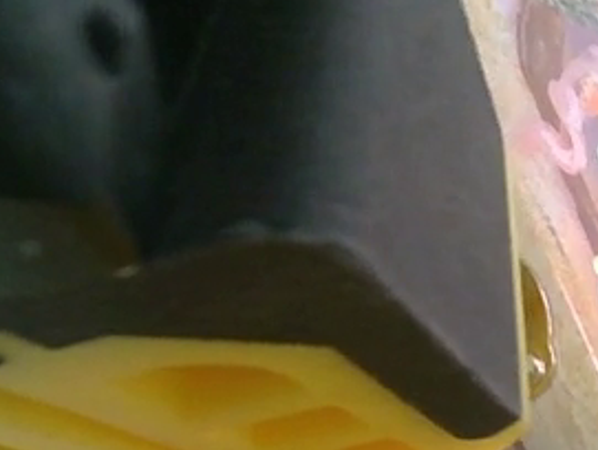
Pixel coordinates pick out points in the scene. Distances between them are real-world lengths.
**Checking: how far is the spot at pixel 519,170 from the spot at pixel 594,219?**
Roughly 0.014 m.

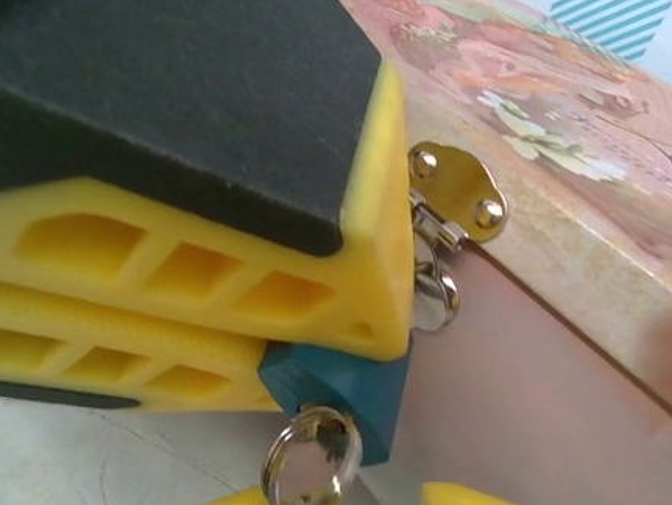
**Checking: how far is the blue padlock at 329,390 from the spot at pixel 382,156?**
Roughly 0.032 m.

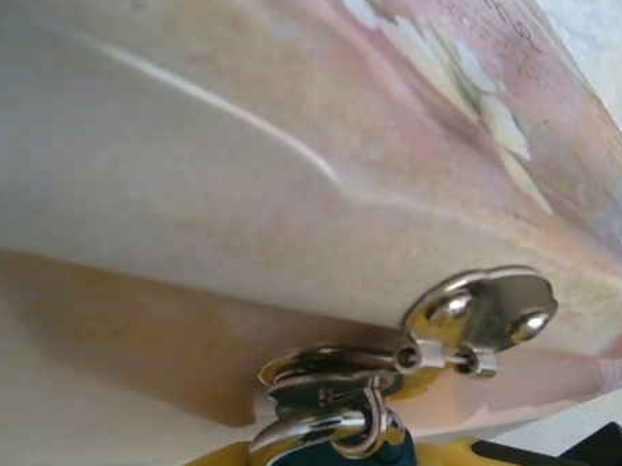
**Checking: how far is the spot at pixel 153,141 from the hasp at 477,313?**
Roughly 0.041 m.

